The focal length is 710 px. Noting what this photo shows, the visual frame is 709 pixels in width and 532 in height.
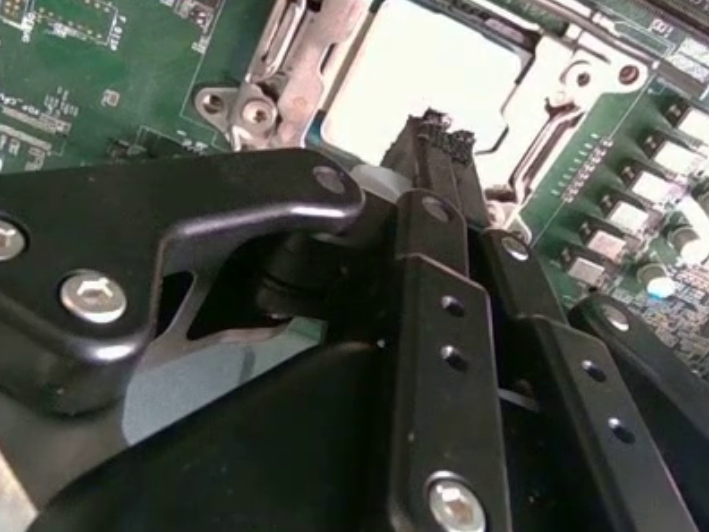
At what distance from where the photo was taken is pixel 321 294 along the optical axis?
0.113 meters

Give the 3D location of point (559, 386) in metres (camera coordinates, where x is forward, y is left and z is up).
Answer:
(0.090, -0.026, -0.015)

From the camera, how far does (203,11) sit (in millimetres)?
174

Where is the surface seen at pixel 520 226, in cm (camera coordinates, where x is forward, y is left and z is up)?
(20.4, -4.8, 1.2)

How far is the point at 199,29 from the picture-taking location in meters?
0.177

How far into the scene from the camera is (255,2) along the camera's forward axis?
172 mm

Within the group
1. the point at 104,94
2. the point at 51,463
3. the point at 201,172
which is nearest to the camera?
the point at 51,463

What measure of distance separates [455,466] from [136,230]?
1.77 inches

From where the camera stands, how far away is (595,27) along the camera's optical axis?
6.69 inches

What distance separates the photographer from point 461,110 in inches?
6.98

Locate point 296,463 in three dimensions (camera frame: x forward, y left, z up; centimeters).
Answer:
(7.2, 0.6, -1.9)

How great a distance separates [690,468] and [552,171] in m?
0.112

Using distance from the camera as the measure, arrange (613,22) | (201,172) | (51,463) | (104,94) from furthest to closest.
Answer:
(104,94) > (613,22) > (201,172) > (51,463)

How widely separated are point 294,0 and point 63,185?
9.9 centimetres

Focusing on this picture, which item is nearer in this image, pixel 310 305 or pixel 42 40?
pixel 310 305

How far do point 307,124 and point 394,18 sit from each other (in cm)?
3.6

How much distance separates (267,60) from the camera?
0.175 metres

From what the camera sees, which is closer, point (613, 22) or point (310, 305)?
point (310, 305)

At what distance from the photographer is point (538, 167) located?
18.9 cm

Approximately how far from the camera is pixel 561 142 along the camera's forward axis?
7.25 inches

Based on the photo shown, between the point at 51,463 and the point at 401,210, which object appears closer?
the point at 51,463

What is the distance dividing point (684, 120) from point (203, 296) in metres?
0.136

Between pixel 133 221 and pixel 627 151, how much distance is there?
0.148 m
